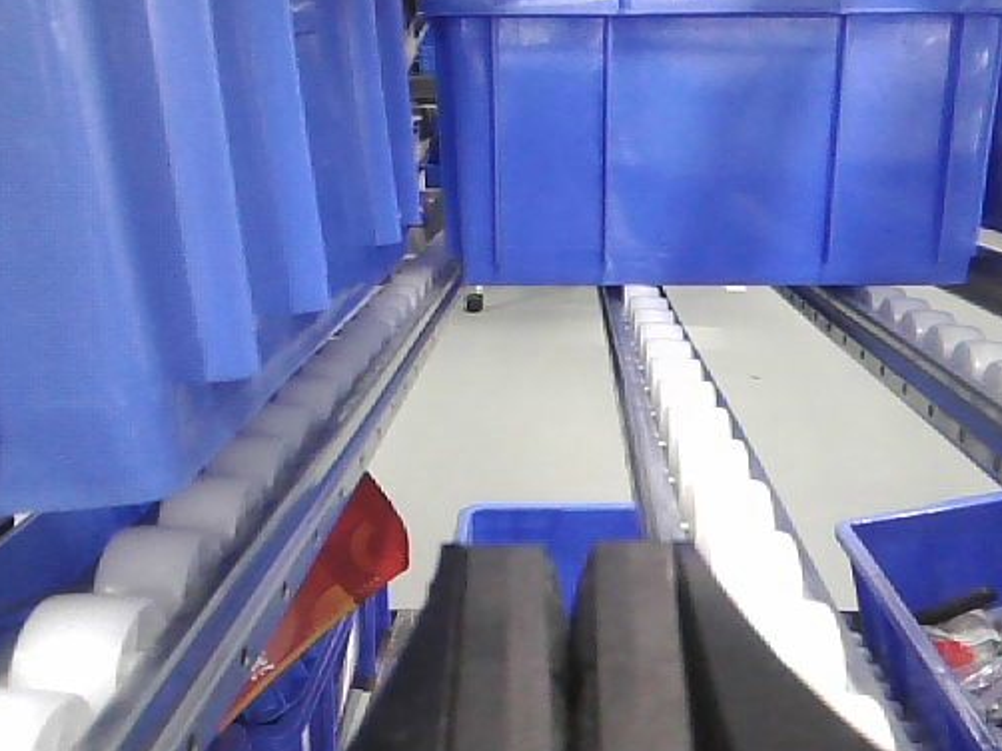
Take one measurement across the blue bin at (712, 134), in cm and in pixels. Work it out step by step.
Real size ≈ 32.3 cm
Opposite edges: (442, 134), (989, 134)
Size in pixels = 989 - 442 = 547 px
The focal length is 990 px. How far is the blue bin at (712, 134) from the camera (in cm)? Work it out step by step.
Distance from the camera = focal length × real size / size in pixels = 990 × 32.3 / 547 = 58.5 cm
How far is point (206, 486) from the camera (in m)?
0.315
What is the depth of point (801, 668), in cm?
25.0
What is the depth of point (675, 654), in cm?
9.0
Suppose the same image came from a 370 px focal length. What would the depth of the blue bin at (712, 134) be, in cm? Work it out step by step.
Distance from the camera = focal length × real size / size in pixels = 370 × 32.3 / 547 = 21.8 cm
